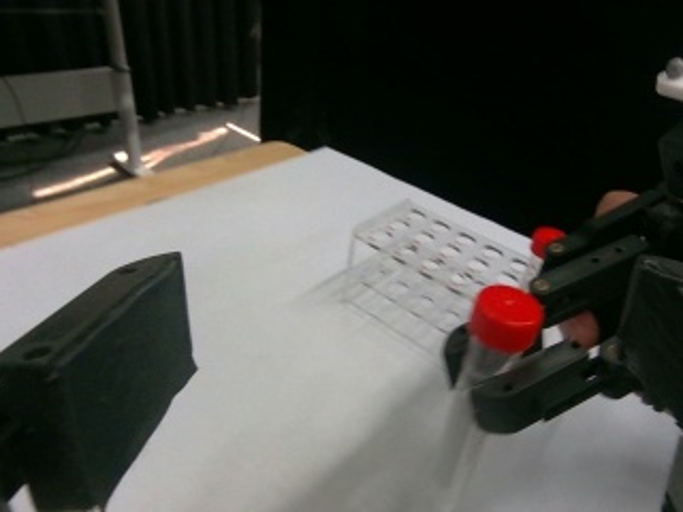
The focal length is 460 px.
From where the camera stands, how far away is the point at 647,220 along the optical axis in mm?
182

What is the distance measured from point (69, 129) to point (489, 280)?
2.264 metres

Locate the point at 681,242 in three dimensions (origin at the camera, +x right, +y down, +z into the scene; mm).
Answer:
(127, -5, 167)

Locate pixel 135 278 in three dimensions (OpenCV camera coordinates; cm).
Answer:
(-3.4, 0.4, 7.9)

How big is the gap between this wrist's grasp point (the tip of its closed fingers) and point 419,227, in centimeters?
27.1

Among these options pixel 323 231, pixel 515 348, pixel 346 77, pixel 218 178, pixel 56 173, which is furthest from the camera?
pixel 56 173

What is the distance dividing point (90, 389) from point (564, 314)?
0.546 ft

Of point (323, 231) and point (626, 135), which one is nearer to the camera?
point (323, 231)

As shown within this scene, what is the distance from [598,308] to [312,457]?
0.183 meters

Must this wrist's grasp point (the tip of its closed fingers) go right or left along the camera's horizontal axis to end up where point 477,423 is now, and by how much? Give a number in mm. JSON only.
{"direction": "right", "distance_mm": 31}

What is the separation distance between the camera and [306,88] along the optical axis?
1.487 meters

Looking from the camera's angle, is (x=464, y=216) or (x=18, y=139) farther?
(x=18, y=139)

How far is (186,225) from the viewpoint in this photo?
47.0cm

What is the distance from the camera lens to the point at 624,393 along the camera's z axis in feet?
0.484

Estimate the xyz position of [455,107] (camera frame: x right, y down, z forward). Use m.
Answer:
(0.275, -0.357, 1.106)

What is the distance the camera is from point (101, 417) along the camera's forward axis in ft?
0.221

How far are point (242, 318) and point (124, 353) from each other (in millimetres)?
301

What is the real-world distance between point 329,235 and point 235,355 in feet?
0.602

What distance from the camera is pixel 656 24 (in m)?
0.759

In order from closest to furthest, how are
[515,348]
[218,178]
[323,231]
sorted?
[515,348]
[323,231]
[218,178]

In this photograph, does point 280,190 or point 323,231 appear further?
point 280,190

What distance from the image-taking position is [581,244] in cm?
18.8

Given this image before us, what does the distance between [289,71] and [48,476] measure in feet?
5.146

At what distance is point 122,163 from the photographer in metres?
1.852

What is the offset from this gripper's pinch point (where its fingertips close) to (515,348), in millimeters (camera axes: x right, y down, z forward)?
(40, 21, 30)

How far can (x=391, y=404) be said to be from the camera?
1.032 ft

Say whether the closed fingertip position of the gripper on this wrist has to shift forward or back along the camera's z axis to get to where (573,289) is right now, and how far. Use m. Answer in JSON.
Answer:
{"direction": "forward", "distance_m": 0.062}
